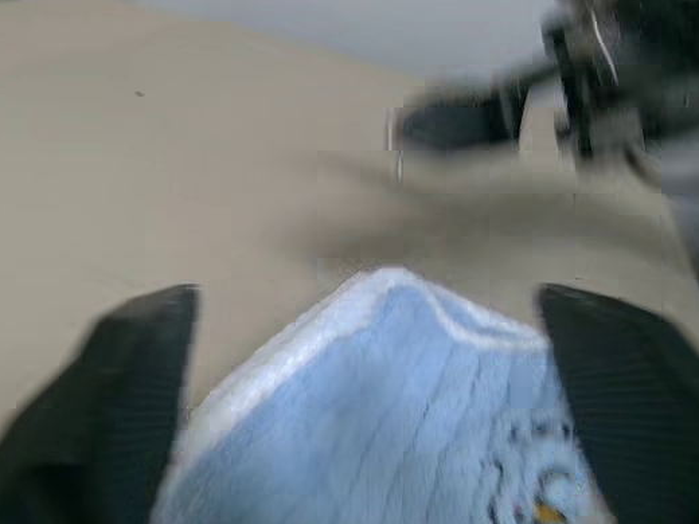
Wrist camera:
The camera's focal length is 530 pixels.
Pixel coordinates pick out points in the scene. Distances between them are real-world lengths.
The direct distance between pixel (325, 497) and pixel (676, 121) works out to 175mm.
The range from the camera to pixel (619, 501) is 79mm.
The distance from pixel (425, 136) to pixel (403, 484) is 120mm.
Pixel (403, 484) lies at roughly 166mm from the camera.
